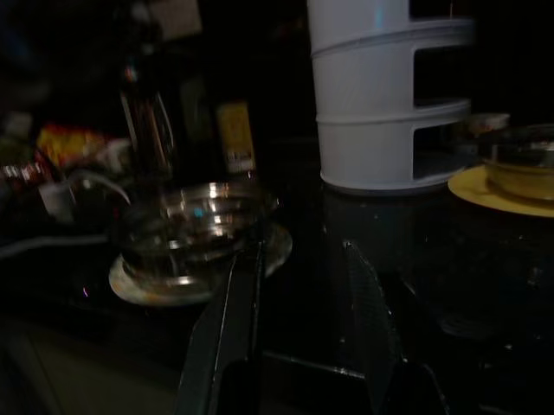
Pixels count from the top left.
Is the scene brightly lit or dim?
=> The scene is dim, with much of the background lost in darkness.
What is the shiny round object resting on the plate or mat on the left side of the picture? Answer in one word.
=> Bowl
Can you tell how far point [241, 102] is from the camera? (in centimeters) Roughly is fine. Reply in plain English.
=> Maybe 75 cm.
the point at [195, 225] further than 56 cm from cam
(Y/N)
=> N.
From this vantage point, how far off is point [431, 265]? (in centimeters) Roughly is fine. Reply in plain English.
=> I'd estimate 32 cm.
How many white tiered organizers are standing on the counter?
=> Just one
Give me the direct distance from point [241, 102] to the point at [195, 225]. (in centimeters) Roughly is fine. Reply in plain English.
=> That's roughly 43 cm.
